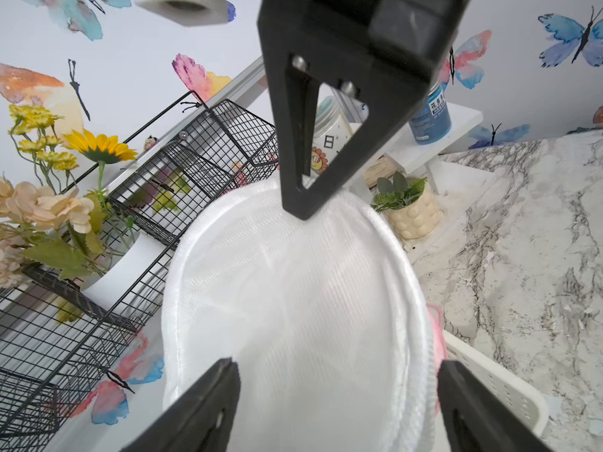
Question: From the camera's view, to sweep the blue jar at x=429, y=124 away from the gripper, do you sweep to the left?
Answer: No.

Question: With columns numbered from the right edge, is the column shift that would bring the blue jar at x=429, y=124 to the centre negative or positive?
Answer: Positive.

